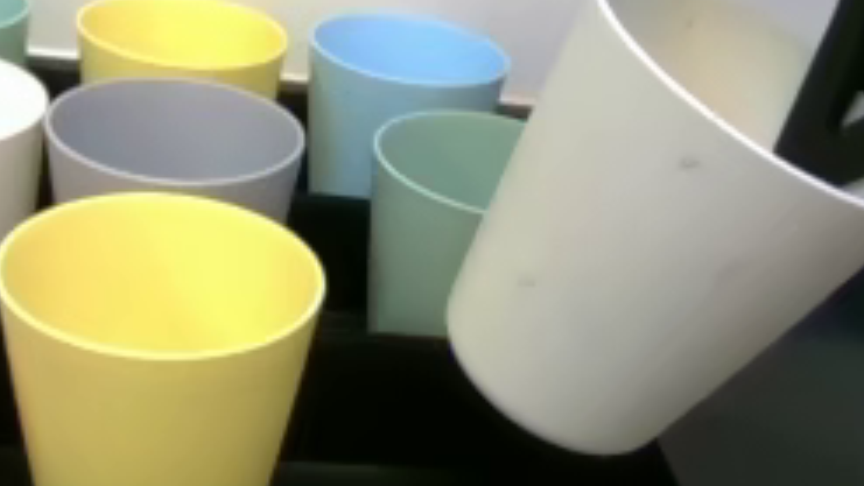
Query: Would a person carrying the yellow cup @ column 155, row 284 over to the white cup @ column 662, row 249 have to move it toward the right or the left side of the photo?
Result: right
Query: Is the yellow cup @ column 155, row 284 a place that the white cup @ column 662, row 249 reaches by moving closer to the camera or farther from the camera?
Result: farther
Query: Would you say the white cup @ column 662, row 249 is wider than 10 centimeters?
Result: no
